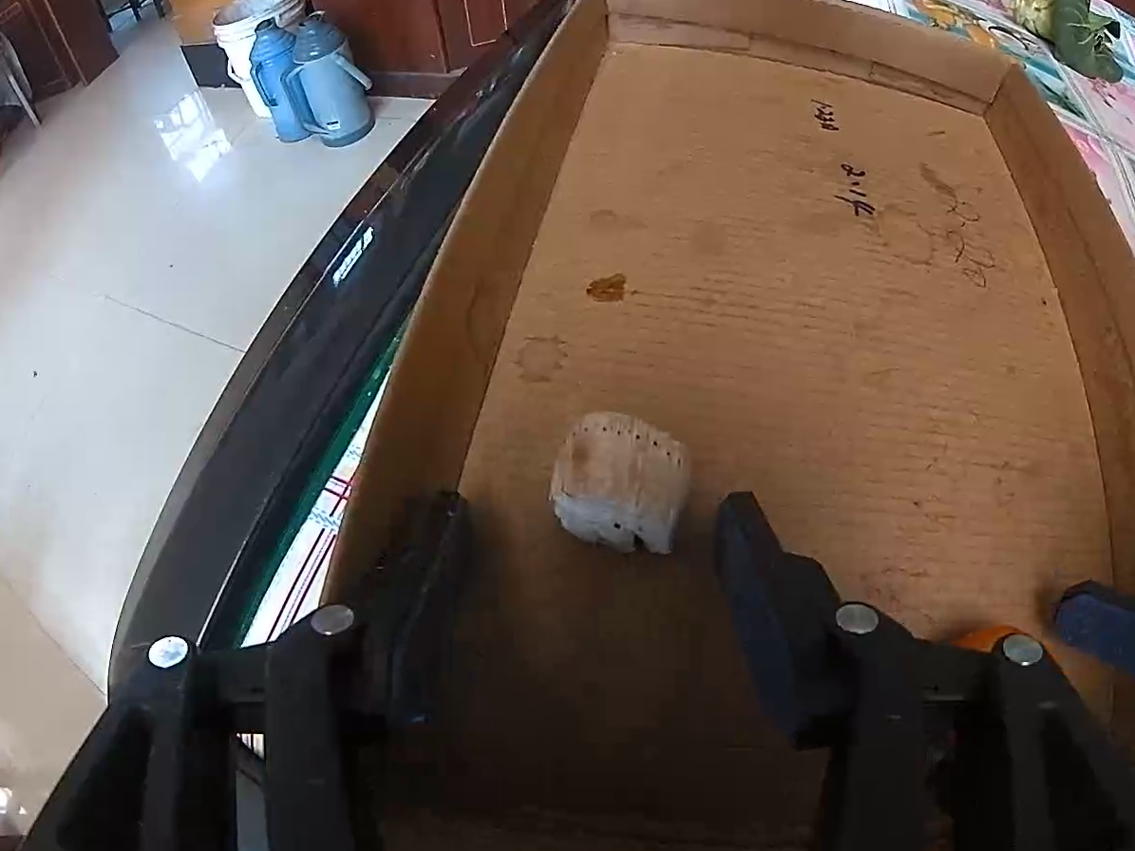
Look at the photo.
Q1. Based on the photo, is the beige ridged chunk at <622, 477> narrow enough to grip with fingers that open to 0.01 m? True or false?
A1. false

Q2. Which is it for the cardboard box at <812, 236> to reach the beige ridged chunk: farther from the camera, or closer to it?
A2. closer

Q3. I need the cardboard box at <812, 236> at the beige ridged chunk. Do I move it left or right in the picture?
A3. left

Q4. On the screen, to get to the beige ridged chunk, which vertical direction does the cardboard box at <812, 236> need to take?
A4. down

